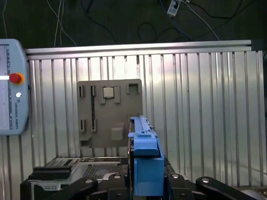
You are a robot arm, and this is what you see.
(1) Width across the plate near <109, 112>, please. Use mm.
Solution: 208 mm
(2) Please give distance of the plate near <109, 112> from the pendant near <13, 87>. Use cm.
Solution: 30.4 cm
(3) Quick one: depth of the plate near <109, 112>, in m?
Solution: 0.535 m
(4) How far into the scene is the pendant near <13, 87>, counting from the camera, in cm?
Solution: 50.3 cm
